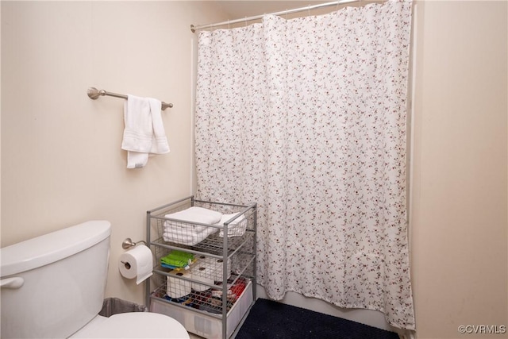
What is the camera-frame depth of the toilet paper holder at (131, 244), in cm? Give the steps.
Edges: (121, 248), (146, 241)
Actual size across the line of sight ≈ 13.8 cm
Apparent size = sqrt((146 - 121)^2 + (248 - 241)^2) = 26 px
Focal length ≈ 240 px
Distance from the camera = focal length * actual size / apparent size = 240 * 13.8 / 26 = 127.4 cm
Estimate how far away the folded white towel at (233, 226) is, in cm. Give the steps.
Edges: (217, 224), (247, 224)
Actual size across the line of sight ≈ 17.9 cm
Apparent size = 247 - 217 = 30 px
Distance from the camera = focal length * actual size / apparent size = 240 * 17.9 / 30 = 143.2 cm
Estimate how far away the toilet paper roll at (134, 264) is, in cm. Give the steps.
Edges: (138, 244), (138, 284)
Actual size across the line of sight ≈ 20.9 cm
Apparent size = 284 - 244 = 40 px
Distance from the camera = focal length * actual size / apparent size = 240 * 20.9 / 40 = 125.4 cm
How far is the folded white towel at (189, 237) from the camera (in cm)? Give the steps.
Edges: (162, 233), (214, 232)
Actual size across the line of sight ≈ 29.6 cm
Apparent size = sqrt((214 - 162)^2 + (233 - 232)^2) = 52 px
Distance from the camera = focal length * actual size / apparent size = 240 * 29.6 / 52 = 136.6 cm
